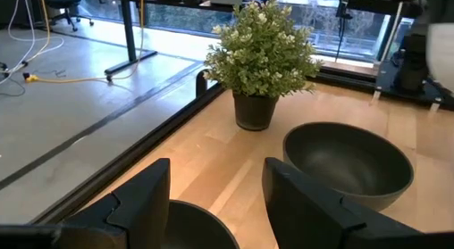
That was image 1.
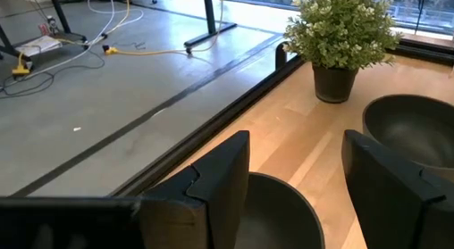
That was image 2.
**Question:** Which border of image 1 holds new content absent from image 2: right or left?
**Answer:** Right

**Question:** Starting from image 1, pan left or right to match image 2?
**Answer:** Left

